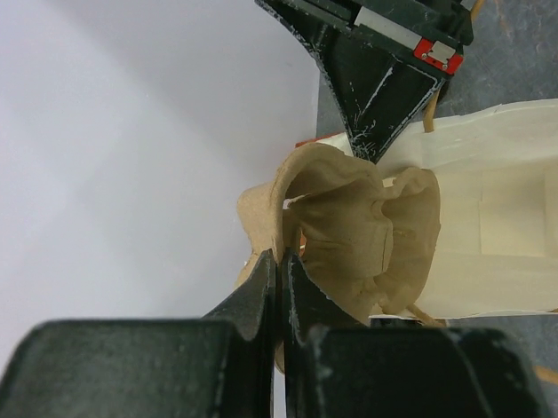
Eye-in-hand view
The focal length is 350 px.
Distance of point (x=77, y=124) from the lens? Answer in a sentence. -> The camera is 0.613 m from point (x=77, y=124).
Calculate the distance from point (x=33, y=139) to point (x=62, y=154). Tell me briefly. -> Just about 0.047 m.
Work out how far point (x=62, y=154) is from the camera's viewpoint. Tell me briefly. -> Around 0.605 m.
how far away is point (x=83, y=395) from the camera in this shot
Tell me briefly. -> Roughly 0.030 m.
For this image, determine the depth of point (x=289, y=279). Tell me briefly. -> Depth: 0.103 m.
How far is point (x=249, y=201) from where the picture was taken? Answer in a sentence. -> It's 0.160 m away.
